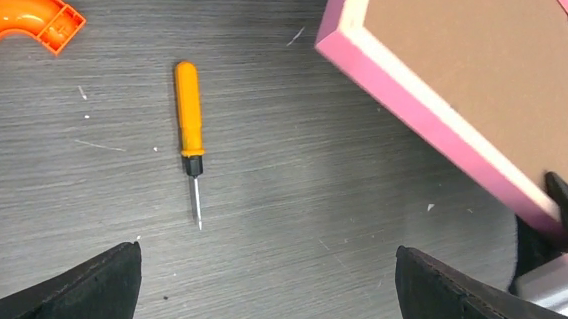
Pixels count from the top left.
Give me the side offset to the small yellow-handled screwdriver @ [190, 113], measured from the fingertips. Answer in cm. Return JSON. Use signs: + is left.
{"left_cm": 6.3}
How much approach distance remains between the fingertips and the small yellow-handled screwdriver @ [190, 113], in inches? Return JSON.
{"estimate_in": 7.4}
